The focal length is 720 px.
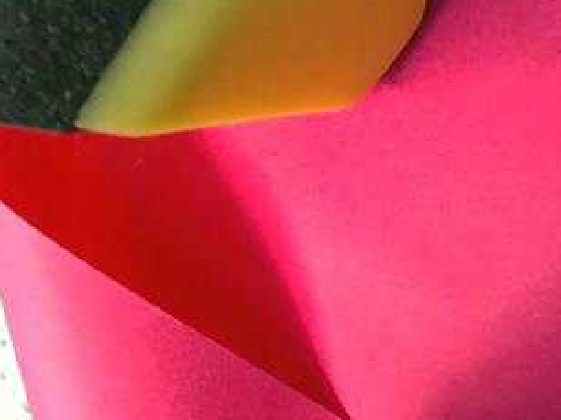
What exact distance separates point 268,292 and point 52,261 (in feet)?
0.114

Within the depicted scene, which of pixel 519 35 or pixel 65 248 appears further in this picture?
pixel 65 248

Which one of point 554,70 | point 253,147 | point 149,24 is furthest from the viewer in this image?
point 253,147

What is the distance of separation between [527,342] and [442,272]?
0.013 m

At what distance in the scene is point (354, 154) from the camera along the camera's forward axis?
0.286ft

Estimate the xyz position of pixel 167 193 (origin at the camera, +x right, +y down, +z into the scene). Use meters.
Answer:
(-0.015, -0.002, 0.103)

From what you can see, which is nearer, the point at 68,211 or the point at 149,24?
the point at 149,24

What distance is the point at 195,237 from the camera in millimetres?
101

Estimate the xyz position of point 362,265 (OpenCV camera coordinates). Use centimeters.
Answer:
(1.0, 0.7, 8.8)

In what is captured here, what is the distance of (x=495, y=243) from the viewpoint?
79 mm

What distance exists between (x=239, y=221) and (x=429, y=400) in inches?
1.35

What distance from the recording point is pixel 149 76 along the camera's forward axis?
0.056 m

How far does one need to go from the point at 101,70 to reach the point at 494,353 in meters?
0.053

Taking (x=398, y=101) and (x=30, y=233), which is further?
(x=30, y=233)

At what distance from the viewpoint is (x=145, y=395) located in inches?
4.11

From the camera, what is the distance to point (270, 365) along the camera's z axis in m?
0.096

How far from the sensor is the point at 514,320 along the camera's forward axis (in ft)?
0.259

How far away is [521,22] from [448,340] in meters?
0.037

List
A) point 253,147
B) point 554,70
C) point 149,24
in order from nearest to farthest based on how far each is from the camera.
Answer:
point 149,24
point 554,70
point 253,147

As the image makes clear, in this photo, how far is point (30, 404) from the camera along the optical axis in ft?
0.390

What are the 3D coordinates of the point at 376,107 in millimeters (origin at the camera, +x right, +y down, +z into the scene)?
(12, -12, 86)

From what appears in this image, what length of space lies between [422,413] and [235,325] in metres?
0.028

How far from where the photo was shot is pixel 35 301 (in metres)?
0.112
